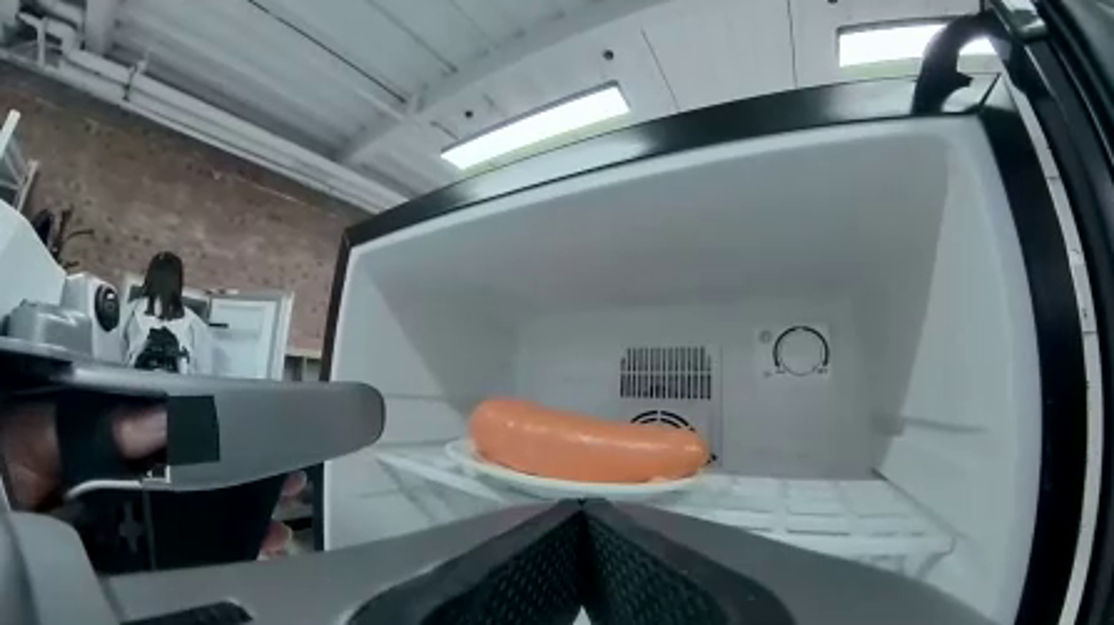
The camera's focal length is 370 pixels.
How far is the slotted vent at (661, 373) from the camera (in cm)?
34.5
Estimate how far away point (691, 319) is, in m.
0.337
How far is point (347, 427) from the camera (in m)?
0.114
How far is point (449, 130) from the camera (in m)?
2.437
